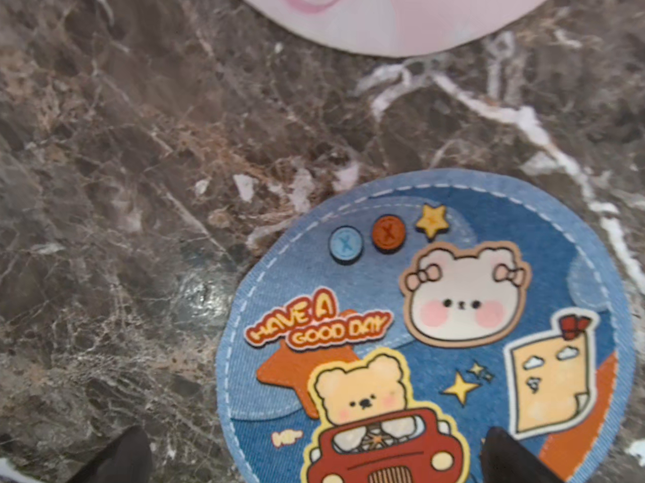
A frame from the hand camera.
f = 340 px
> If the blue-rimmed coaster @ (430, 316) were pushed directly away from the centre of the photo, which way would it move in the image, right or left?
right
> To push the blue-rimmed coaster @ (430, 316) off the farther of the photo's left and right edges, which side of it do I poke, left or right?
right
